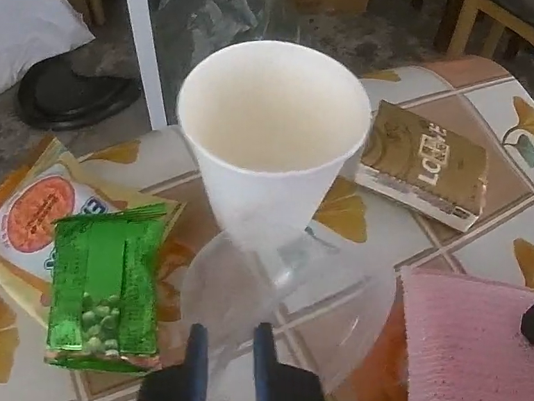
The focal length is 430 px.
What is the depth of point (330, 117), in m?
0.162
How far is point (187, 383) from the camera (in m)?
0.091
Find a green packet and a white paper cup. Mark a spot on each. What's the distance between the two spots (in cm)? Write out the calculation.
Green packet: at (104, 269), depth ≈ 17.3 cm
White paper cup: at (273, 118), depth ≈ 16.9 cm
Offset in the image plane ≈ 9.3 cm
Depth offset = 17.3 - 16.9 = 0.4 cm
Distance = √(offset in the image plane² + depth offset²) = √(9.3² + 0.4²) = 9.3 cm
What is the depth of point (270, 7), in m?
0.850
